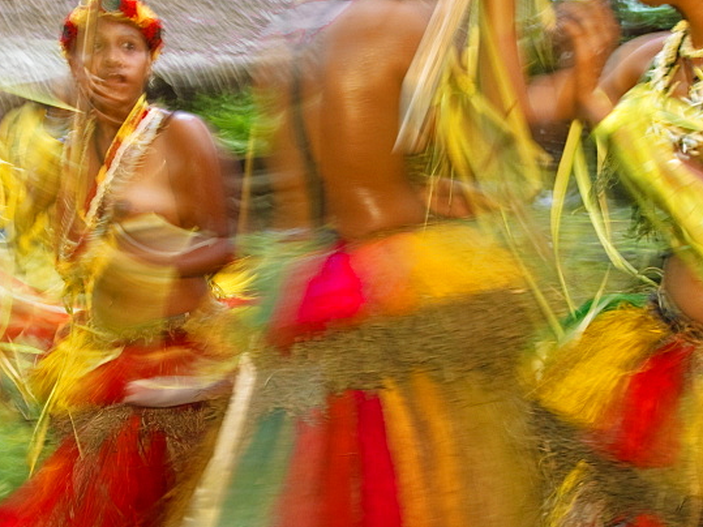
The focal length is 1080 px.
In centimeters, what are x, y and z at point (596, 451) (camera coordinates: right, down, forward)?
(44, 34, 198)

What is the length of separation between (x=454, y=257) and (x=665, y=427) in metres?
0.52

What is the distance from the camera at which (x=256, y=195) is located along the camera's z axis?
2.76 meters

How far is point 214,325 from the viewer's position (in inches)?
108

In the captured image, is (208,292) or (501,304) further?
(208,292)

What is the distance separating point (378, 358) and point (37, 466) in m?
2.05

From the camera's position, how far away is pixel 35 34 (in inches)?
287

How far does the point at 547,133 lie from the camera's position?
2.28 meters

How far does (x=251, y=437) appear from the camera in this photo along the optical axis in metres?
2.17

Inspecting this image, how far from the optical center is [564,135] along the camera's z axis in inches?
92.4

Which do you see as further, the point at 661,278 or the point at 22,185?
the point at 22,185

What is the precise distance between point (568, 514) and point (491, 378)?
313 millimetres

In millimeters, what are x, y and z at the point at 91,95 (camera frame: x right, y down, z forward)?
(-743, -480, 3043)

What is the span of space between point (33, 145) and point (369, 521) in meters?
1.77

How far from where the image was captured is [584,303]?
7.43 ft

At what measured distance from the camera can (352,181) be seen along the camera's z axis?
7.31 ft

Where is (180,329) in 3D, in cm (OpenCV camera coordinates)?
(-45, 17, 284)

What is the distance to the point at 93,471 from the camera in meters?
2.72

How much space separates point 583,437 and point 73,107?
181 cm

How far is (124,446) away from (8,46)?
5.09 metres
